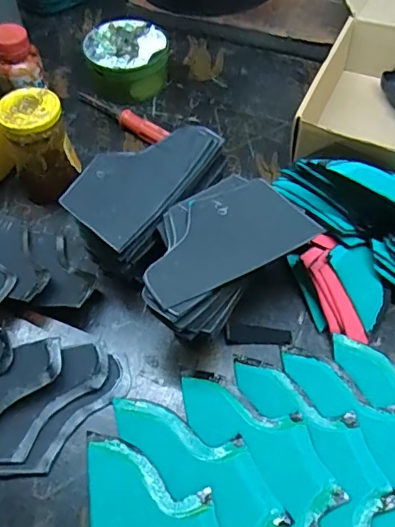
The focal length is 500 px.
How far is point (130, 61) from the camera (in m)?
0.603
